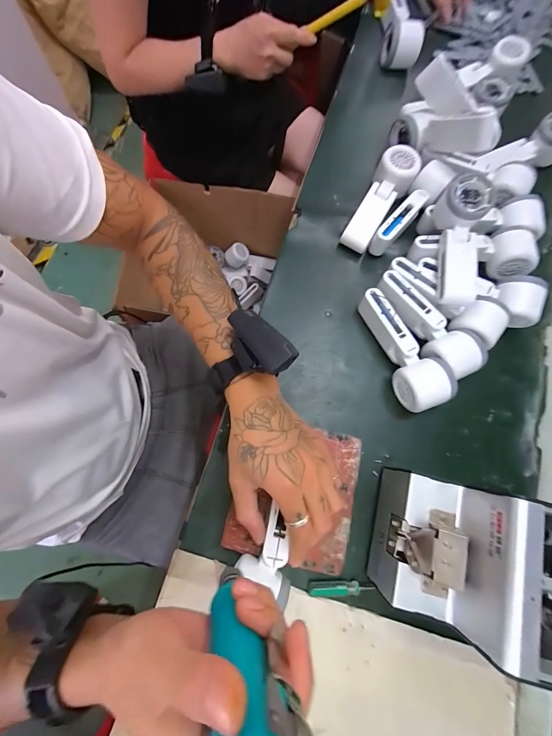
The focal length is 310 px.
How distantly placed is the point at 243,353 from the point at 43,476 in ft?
0.724

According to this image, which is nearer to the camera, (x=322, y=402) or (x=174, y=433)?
(x=322, y=402)

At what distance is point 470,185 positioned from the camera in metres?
0.389

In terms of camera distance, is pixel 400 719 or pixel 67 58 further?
pixel 67 58

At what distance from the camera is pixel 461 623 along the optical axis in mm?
283

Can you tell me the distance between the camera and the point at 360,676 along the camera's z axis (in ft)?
1.111

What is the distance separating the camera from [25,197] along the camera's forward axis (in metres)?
0.220

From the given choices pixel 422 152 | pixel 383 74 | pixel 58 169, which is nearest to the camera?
pixel 58 169

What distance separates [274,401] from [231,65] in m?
0.612

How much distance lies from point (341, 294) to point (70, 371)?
350mm

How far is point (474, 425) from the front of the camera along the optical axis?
1.354 feet

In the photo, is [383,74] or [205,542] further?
[383,74]

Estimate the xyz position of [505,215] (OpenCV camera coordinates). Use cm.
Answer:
(33.5, -22.3, 45.4)

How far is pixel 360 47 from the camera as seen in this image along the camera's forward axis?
22.01 inches

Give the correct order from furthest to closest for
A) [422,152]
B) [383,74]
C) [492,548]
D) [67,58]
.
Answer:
[67,58]
[383,74]
[422,152]
[492,548]

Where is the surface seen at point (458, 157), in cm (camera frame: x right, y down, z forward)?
(26.7, -30.9, 45.5)

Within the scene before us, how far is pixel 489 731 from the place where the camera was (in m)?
0.328

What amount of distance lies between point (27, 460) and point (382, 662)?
419 millimetres

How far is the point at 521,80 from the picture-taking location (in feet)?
1.812

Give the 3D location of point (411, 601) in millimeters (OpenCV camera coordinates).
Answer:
(126, 218, 292)

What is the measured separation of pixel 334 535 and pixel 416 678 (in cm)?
18.3

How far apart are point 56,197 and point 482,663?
612mm

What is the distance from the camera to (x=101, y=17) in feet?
1.653
